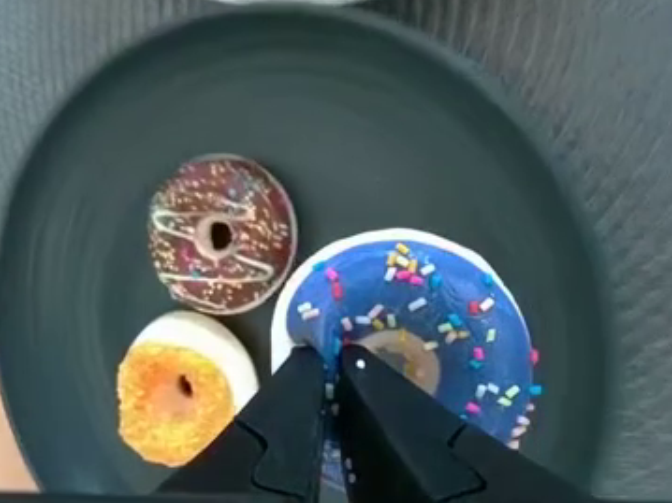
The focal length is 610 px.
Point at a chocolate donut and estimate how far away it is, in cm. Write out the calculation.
Location: (221, 214)
Opposite edges: (222, 156), (222, 313)
Apparent size = 313 - 156 = 157 px
Physical size ≈ 4.7 cm
Depth = focal length × physical size / apparent size = 610 × 4.7 / 157 = 18.3 cm
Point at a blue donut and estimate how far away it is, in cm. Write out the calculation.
Location: (409, 298)
Opposite edges: (304, 264), (533, 367)
Apparent size = √((533 - 304)² + (367 - 264)²) = 251 px
Physical size ≈ 4.4 cm
Depth = focal length × physical size / apparent size = 610 × 4.4 / 251 = 10.7 cm
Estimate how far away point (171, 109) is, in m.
0.193
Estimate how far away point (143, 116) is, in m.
0.196
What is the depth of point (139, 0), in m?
0.209
